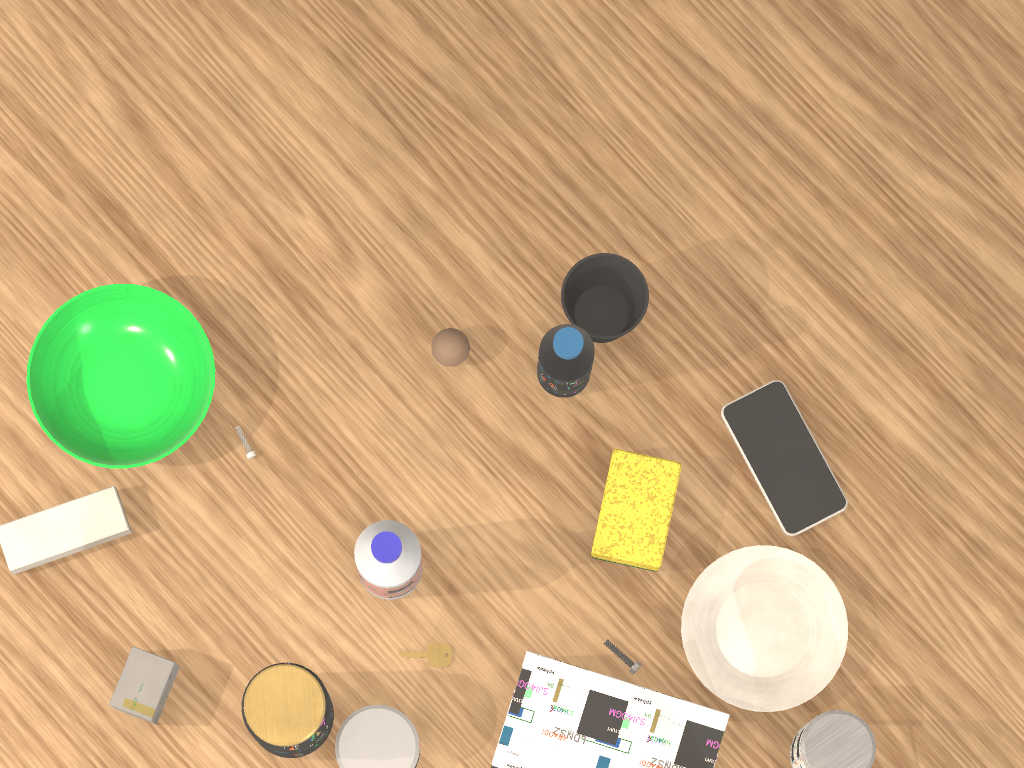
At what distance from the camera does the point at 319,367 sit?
10.539 feet

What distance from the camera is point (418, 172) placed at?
325.3 cm

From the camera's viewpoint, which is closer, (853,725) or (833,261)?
(853,725)

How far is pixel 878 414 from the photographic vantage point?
321.2 cm

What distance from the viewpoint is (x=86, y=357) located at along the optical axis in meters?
3.21

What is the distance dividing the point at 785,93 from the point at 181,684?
2.892ft

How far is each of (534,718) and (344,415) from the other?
0.38 metres

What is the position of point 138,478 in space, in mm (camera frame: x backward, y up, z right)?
(-3188, -97, -383)

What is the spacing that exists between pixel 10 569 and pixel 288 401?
1.085 ft

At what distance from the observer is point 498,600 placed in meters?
3.17

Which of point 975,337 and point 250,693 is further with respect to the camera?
point 975,337

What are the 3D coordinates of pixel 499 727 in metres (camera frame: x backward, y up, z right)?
(-3.145, -0.348, -0.013)

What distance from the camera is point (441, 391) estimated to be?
10.530ft

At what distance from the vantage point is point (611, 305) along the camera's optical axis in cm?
322.5

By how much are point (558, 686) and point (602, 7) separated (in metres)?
0.73

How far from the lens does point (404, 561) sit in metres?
3.05
